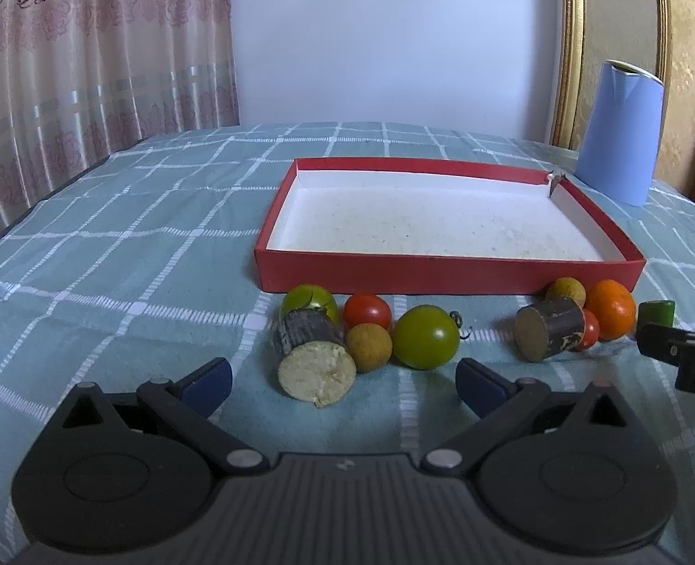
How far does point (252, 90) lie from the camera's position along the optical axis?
119.0cm

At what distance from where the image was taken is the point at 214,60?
109.6 centimetres

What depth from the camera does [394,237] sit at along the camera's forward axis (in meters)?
0.281

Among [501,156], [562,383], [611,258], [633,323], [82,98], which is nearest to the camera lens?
[562,383]

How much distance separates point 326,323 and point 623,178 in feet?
1.779

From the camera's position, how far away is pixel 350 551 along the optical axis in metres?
0.039

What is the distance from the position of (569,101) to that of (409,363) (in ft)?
3.461

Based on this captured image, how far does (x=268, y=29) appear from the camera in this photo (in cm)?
101.2

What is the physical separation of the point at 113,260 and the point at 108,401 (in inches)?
9.47

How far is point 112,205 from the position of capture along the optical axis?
1.155 ft

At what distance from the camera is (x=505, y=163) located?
1.570ft

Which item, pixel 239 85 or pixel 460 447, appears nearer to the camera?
pixel 460 447

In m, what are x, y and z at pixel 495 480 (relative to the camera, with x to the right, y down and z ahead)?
(0.027, 0.037, 0.051)

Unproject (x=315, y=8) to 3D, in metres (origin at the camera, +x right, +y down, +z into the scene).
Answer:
(-0.114, -0.978, 0.927)

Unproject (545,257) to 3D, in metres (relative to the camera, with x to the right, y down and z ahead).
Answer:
(0.174, -0.021, 0.264)

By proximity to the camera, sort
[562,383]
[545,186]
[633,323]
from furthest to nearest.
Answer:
1. [545,186]
2. [633,323]
3. [562,383]

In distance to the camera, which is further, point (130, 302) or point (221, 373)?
point (130, 302)

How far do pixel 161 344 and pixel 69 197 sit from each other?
424mm

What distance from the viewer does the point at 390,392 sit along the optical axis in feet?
0.520

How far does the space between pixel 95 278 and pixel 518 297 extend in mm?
337

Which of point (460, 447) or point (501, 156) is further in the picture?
point (501, 156)

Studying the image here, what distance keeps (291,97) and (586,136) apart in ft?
3.480

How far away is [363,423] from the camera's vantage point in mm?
144
